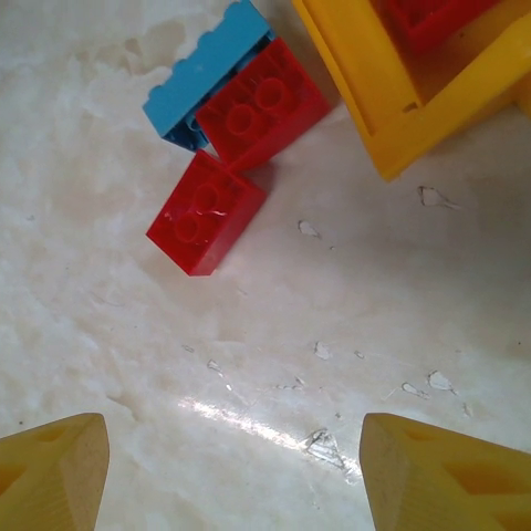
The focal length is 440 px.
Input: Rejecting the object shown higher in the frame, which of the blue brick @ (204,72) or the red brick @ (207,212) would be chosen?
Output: The red brick.
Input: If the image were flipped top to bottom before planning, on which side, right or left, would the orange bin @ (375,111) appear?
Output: Right.
